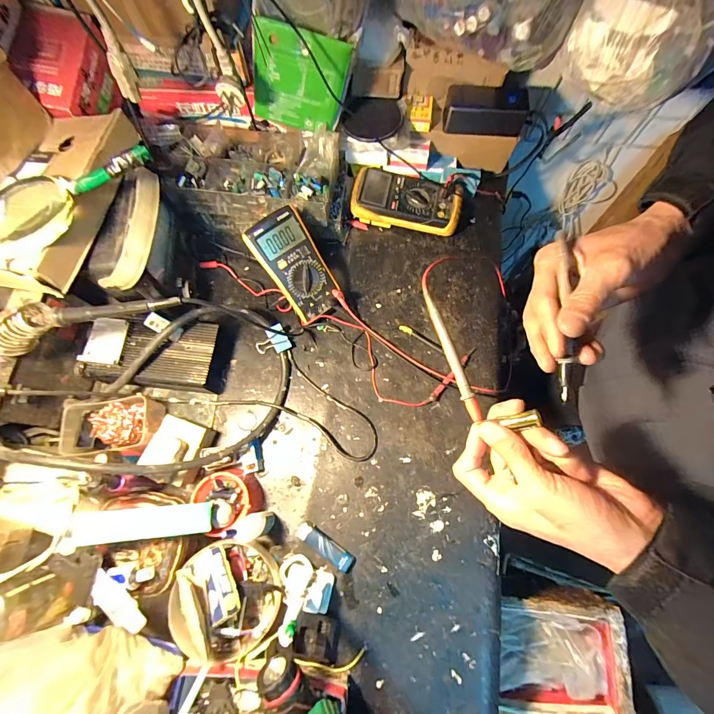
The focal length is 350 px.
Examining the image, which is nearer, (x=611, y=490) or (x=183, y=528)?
(x=611, y=490)

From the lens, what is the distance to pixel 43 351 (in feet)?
1.587

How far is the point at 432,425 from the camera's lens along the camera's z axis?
532mm

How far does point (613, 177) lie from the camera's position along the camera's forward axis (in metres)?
0.797

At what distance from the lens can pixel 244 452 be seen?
0.514 metres

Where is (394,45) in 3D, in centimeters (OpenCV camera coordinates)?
(5.6, -46.3, 52.3)

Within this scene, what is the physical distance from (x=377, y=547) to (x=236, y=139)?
0.699 m

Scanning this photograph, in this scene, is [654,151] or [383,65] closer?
[383,65]

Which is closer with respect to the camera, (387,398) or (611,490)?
(611,490)

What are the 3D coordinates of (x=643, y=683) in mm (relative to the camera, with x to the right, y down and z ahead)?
(593, 674, 727)

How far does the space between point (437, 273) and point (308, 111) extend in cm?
32.1

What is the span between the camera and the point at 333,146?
564 millimetres

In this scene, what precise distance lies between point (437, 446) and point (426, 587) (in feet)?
0.599

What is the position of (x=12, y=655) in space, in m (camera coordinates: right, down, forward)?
(-0.351, 0.305, 0.359)

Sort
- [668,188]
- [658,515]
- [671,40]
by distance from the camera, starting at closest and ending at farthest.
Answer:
[658,515], [668,188], [671,40]

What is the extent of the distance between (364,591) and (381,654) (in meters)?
0.071

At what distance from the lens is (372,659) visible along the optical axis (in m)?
0.442

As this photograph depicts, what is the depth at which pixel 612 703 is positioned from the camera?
47.7cm

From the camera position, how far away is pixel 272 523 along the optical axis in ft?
1.625

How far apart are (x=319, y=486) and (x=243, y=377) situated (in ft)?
0.684

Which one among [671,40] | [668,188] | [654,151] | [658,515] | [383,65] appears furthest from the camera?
[654,151]

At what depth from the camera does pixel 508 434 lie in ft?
0.938

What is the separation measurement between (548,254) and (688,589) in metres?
0.247
